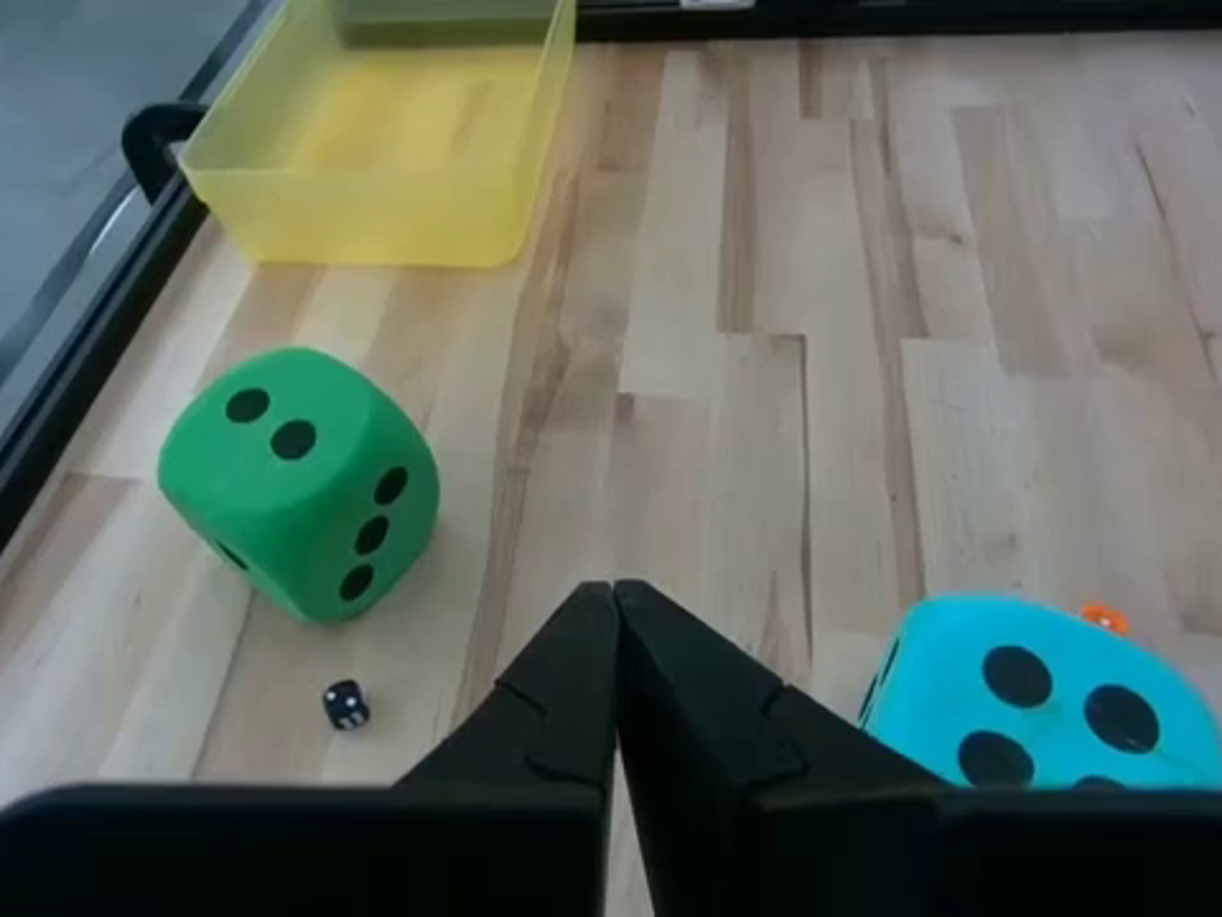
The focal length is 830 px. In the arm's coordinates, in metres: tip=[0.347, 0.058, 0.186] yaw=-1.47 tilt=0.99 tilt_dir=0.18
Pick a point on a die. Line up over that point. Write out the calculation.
Die: pixel (1017, 699)
Spot straight below the gripper: (644, 885)
Offset right in the image: about 0.100 m
Offset up in the image: about 0.029 m
Image right, in the arm's axes = (cos(yaw), sin(yaw)) = (cos(-1.47), sin(-1.47)) = (0.101, -0.995)
Image up, in the arm's axes = (-sin(yaw), cos(yaw)) = (0.995, 0.101)
Move = offset right * image right + offset up * image up = 0.100 * (0.101, -0.995) + 0.029 * (0.995, 0.101) = (0.039, -0.097) m
New position = tip + move = (0.347, 0.058) + (0.039, -0.097) = (0.386, -0.039) m
Distance to move = sqrt(0.039^2 + (-0.097)^2) = 0.105 m
Lined up before the move (within 0.02 m)? 0.105 >= 0.02, so no
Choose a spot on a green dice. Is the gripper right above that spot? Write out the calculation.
Green dice: pixel (296, 462)
Spot straight below the gripper: (644, 885)
Offset right in the image: about -0.110 m
Offset up in the image: about 0.124 m
Image right, in the arm's axes = (cos(yaw), sin(yaw)) = (cos(-1.47), sin(-1.47)) = (0.101, -0.995)
Image up, in the arm's axes = (-sin(yaw), cos(yaw)) = (0.995, 0.101)
Move = offset right * image right + offset up * image up = -0.110 * (0.101, -0.995) + 0.124 * (0.995, 0.101) = (0.112, 0.122) m
New position = tip + move = (0.347, 0.058) + (0.112, 0.122) = (0.459, 0.180) m
Distance to move = sqrt(0.112^2 + 0.122^2) = 0.166 m
Lined up (within 0.02 m)? 0.166 >= 0.02, so no
